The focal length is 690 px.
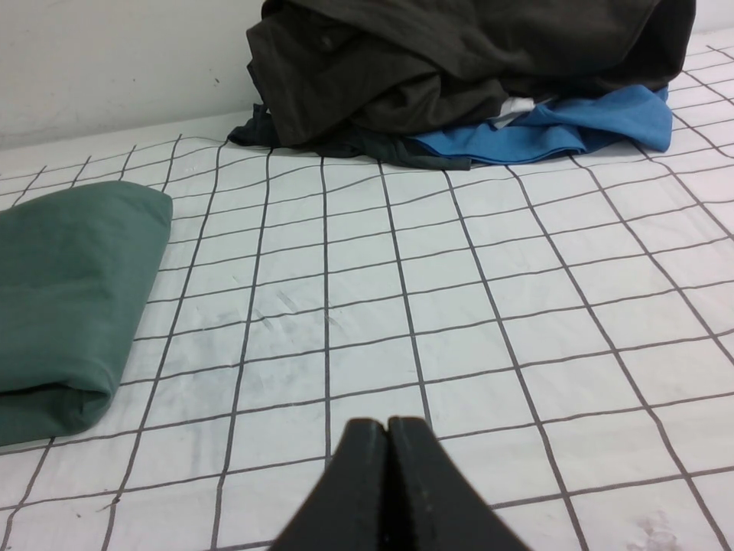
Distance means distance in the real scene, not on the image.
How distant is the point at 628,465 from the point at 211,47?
61.2 cm

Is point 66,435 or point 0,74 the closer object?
point 66,435

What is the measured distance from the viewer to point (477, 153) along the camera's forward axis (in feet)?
1.76

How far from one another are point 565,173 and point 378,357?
22.2 centimetres

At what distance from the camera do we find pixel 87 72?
29.54 inches

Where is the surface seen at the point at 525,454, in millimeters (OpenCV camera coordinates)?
(69, 78, 300)

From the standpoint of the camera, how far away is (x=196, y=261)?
1.601 ft

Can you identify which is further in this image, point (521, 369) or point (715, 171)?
point (715, 171)

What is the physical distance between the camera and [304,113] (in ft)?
1.98

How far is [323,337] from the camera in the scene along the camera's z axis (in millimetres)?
392

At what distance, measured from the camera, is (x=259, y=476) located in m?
0.32

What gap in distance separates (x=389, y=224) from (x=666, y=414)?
0.770 ft

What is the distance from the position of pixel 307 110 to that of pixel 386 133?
78 millimetres

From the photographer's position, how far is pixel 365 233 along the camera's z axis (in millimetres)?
480

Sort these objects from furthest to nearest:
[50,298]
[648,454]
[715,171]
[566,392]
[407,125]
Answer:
[407,125] > [715,171] > [50,298] > [566,392] > [648,454]

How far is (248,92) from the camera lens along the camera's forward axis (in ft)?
2.50

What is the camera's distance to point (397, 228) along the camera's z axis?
1.573ft

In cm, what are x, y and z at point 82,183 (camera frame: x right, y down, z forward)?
(-26.4, -8.6, 64.8)

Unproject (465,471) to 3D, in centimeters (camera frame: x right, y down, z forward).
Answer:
(4.2, 8.4, 29.8)

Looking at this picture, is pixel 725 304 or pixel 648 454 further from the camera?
pixel 725 304

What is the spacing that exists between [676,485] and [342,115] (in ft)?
1.32

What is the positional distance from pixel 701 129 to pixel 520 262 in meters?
0.21

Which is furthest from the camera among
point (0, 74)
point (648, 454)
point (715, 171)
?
point (0, 74)
